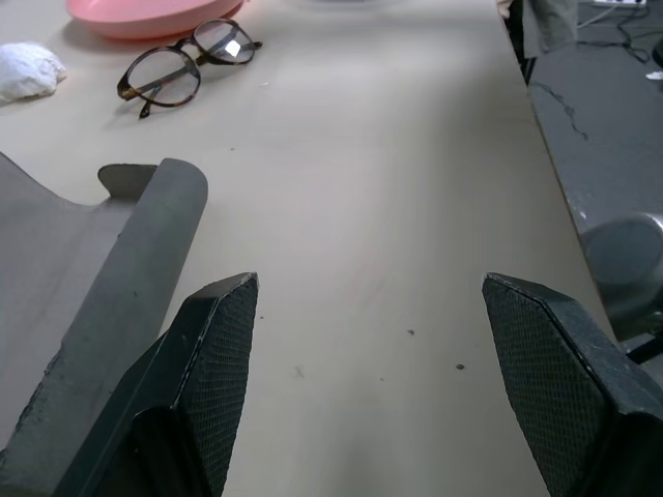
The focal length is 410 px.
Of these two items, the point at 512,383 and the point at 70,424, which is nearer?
the point at 512,383

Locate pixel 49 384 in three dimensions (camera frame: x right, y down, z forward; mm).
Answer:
(-83, 40, 118)

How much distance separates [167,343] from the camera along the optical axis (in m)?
0.07

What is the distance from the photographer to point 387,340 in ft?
0.51

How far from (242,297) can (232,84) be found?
256mm

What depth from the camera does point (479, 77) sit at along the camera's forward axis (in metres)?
0.28

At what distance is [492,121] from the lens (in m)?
0.24

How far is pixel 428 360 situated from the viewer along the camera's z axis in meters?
0.15

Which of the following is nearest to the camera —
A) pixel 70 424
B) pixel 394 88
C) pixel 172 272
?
pixel 70 424

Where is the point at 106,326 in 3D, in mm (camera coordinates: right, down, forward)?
(-78, 26, 139)

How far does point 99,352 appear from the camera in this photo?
5.29 inches

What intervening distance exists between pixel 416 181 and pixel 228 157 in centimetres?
11.2

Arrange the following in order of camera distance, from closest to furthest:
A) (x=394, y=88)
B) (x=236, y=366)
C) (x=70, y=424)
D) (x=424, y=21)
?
(x=236, y=366), (x=70, y=424), (x=394, y=88), (x=424, y=21)

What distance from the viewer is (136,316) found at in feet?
0.50

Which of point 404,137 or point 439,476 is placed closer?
point 439,476

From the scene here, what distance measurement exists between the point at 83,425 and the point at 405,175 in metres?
0.18

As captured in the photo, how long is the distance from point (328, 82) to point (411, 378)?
22.6 centimetres

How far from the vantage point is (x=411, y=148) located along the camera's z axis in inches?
9.16

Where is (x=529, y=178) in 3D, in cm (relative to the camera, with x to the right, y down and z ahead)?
(10.2, -3.7, 20.9)

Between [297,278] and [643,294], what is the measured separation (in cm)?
28.6

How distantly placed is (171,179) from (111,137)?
4.58 inches

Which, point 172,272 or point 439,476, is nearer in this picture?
point 439,476

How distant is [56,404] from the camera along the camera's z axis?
118 millimetres
